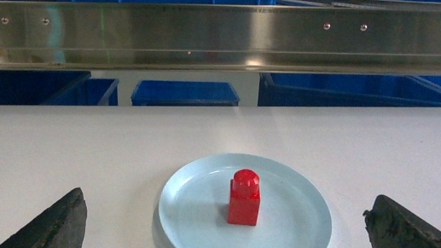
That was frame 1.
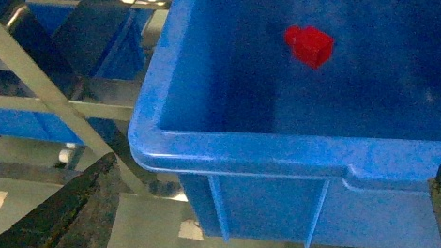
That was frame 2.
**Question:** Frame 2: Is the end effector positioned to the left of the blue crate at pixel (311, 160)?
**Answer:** yep

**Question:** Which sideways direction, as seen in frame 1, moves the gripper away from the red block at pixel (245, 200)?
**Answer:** left

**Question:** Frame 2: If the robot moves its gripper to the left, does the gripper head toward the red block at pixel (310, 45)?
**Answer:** nope

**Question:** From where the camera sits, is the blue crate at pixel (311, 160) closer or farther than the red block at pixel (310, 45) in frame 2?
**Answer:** closer

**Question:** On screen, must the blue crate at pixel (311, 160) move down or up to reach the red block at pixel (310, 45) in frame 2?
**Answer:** up

